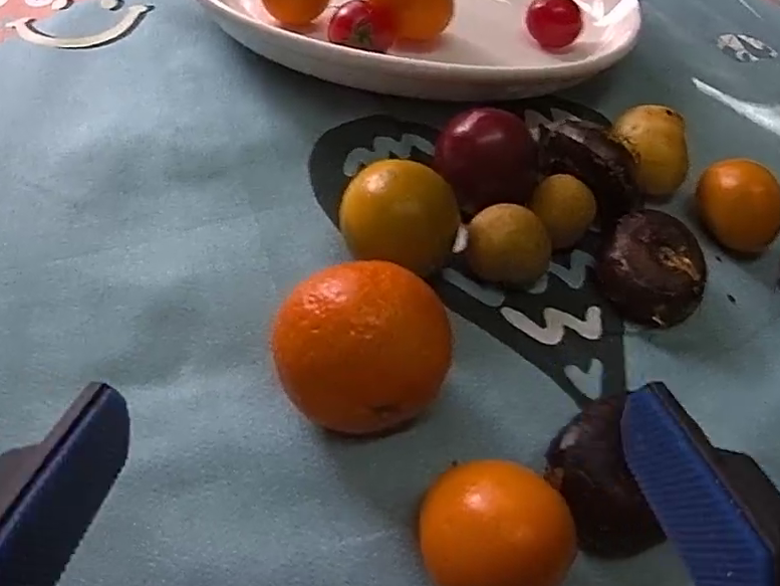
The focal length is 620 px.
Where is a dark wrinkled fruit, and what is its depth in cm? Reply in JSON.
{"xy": [615, 523], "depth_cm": 13.0}
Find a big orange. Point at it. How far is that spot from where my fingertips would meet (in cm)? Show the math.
Where the fingertips would meet: pixel (373, 371), depth ≈ 13.1 cm
Big orange: pixel (359, 337), depth ≈ 13.9 cm
Forward = object depth - fingertip depth = 13.9 - 13.1 = 0.8 cm
Right of the fingertips ≈ -0.3 cm
Down from the fingertips ≈ -0.6 cm
Total distance = sqrt(forward^2 + right^2 + down^2) = sqrt(0.8^2 + (-0.3)^2 + (-0.6)^2) = 1.0 cm
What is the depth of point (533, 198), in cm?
21.8
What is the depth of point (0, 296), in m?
0.17
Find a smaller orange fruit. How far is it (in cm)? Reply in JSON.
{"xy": [493, 528], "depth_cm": 11.5}
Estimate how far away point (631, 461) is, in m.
0.10
